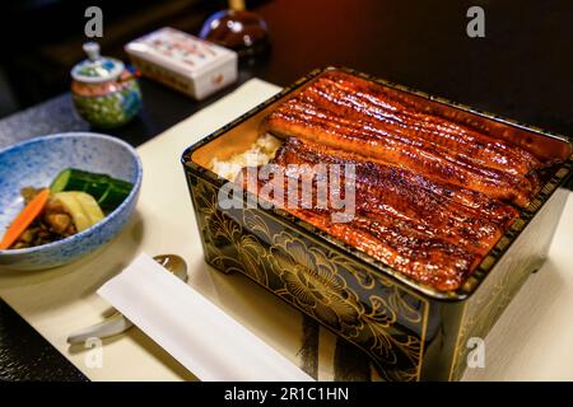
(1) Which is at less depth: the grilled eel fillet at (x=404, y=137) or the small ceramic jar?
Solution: grilled eel fillet
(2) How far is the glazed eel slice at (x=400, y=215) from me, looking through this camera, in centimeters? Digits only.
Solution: 44.1
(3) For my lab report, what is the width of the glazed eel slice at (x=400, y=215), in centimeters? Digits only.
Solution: 4.9
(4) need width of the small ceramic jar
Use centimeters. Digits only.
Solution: 4.9
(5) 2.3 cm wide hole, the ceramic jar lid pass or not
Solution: nope
